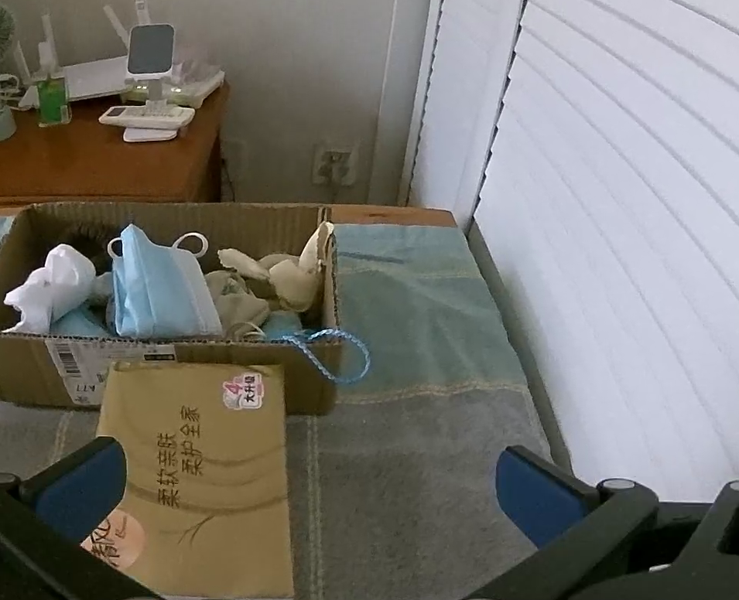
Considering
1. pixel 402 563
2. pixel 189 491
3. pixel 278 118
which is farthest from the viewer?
pixel 278 118

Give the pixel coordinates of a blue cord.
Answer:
(333, 352)

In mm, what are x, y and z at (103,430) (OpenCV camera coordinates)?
(-127, 63, 252)

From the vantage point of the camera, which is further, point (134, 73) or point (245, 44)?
point (245, 44)

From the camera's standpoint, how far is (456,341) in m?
0.41

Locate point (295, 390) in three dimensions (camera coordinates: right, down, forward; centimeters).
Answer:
(-4.2, 5.2, 32.7)

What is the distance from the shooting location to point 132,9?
82.6cm

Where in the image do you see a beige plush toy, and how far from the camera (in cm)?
[287, 274], 38.5 cm

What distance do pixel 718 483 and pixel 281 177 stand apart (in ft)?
3.23

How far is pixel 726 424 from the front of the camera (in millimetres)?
219

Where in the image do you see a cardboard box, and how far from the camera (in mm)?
(24, 356), 286 mm

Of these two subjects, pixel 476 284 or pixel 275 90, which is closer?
pixel 476 284

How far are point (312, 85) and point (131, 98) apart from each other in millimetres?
320

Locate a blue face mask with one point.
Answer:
(159, 286)

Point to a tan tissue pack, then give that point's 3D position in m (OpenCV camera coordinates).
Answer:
(210, 464), at (-0.071, 0.074, 0.247)

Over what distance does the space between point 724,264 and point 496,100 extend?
322 millimetres

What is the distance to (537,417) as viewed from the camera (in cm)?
37.2

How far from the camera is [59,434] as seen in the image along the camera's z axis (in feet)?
1.01

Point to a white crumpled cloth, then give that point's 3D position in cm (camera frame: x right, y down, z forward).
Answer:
(47, 290), at (-19.1, -0.7, 30.6)

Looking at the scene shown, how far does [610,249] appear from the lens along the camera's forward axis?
0.33m

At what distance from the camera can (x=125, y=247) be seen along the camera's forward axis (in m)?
0.32

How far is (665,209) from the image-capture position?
27.2cm

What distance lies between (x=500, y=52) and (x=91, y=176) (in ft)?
1.62
